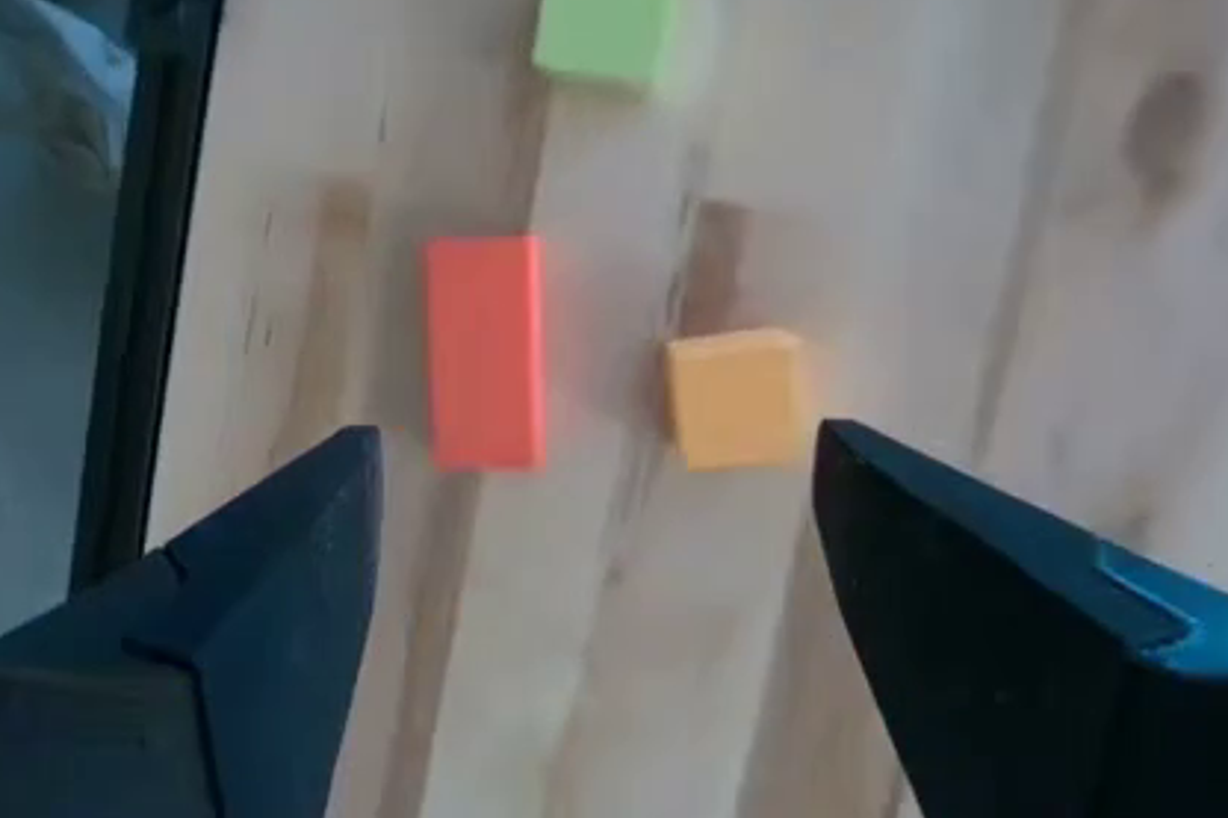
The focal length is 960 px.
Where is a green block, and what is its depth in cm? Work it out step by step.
Position in the image: (606, 7)
Opposite edges: (541, 5), (675, 24)
Apparent size = √((675 - 541)² + (24 - 5)²) = 135 px
Actual size ≈ 3.2 cm
Distance from the camera = focal length · actual size / apparent size = 960 · 3.2 / 135 = 22.8 cm
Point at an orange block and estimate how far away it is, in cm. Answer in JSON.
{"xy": [739, 397], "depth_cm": 23.1}
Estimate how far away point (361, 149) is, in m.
0.265
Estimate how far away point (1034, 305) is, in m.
0.249
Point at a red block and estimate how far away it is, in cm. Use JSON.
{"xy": [485, 349], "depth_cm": 24.9}
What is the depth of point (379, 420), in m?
0.272
